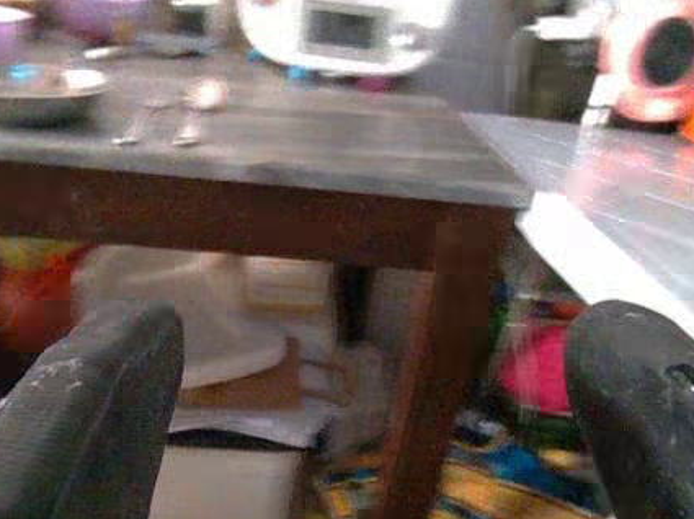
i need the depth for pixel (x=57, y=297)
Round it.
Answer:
105 cm, roughly.
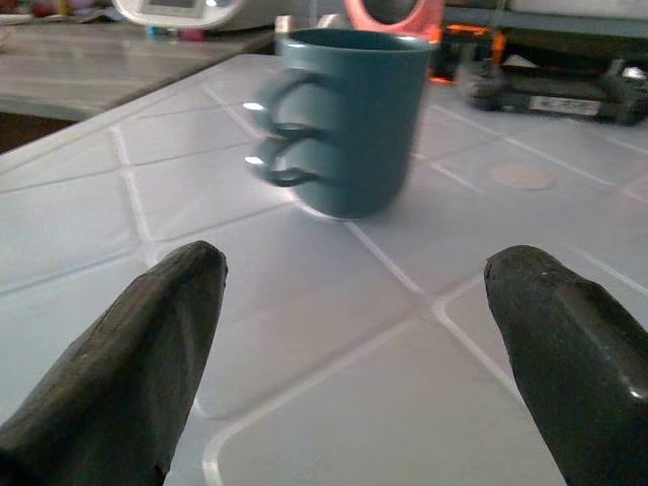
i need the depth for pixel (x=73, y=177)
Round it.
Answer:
26 cm, roughly.
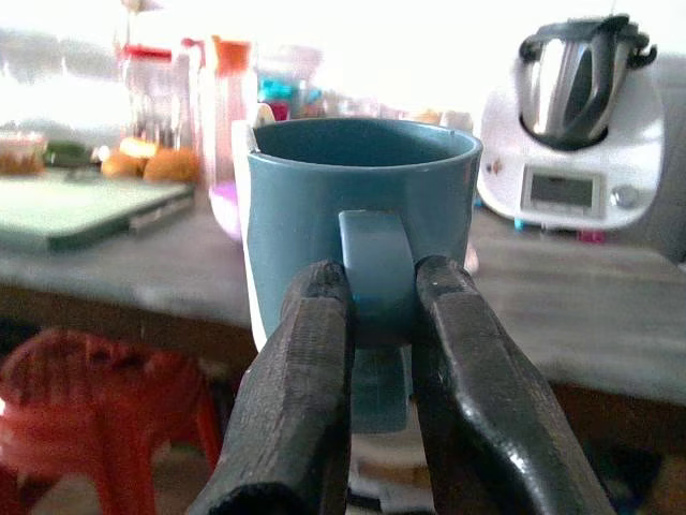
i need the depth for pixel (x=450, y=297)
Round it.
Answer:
8 cm, roughly.
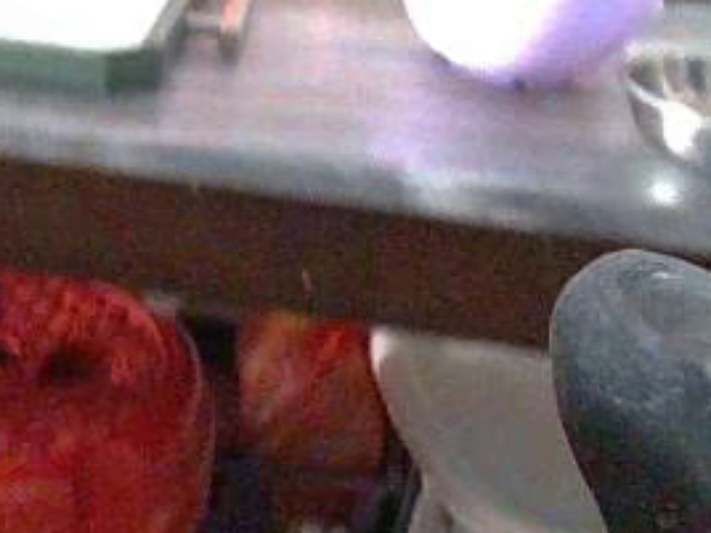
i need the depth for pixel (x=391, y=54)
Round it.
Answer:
56 cm, roughly.
